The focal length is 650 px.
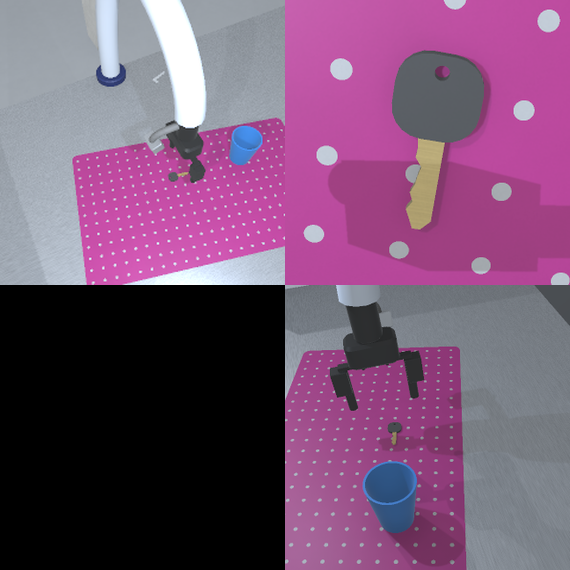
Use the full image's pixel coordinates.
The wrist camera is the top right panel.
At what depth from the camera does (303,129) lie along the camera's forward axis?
0.178 m

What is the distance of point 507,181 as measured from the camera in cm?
18.1

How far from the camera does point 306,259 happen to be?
0.192m

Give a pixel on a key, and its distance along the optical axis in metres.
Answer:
(434, 117), 0.172 metres

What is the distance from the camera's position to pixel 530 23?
166 mm

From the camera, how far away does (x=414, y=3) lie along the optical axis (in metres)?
0.165

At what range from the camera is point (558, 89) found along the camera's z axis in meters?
0.171

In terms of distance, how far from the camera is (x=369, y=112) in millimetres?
176
